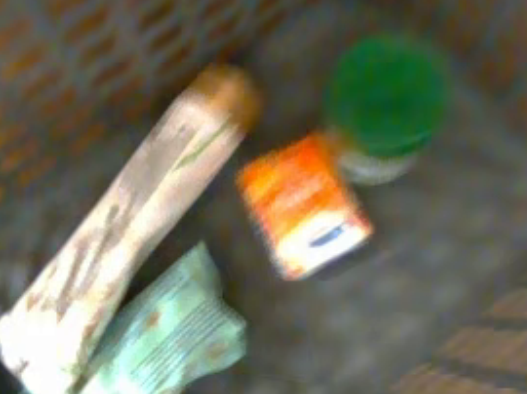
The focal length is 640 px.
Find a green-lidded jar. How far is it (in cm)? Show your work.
Location: (387, 86)
Edge pixels: (324, 109), (444, 109)
Apparent size = 444 − 324 = 120 px
Actual size ≈ 6.5 cm
Depth = focal length × actual size ÷ apparent size = 640 × 6.5 ÷ 120 = 34.7 cm
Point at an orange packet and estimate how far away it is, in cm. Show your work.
Location: (309, 215)
Edge pixels: (276, 150), (331, 260)
Apparent size = √((331 − 276)² + (260 − 150)²) = 123 px
Actual size ≈ 7.4 cm
Depth = focal length × actual size ÷ apparent size = 640 × 7.4 ÷ 123 = 38.5 cm
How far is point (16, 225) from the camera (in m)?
0.391
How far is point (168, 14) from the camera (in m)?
0.323
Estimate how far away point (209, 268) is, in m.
0.395
